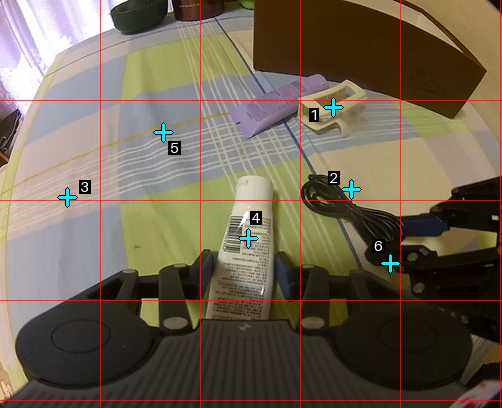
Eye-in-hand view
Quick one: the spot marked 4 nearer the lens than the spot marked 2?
yes
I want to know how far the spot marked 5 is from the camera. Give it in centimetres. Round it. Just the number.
22
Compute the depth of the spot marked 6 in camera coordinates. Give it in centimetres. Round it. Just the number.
14
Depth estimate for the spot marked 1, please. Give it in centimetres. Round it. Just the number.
21
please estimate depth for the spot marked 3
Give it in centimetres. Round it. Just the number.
19
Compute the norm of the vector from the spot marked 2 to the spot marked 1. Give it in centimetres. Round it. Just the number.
8
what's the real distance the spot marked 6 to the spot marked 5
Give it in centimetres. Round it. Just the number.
24
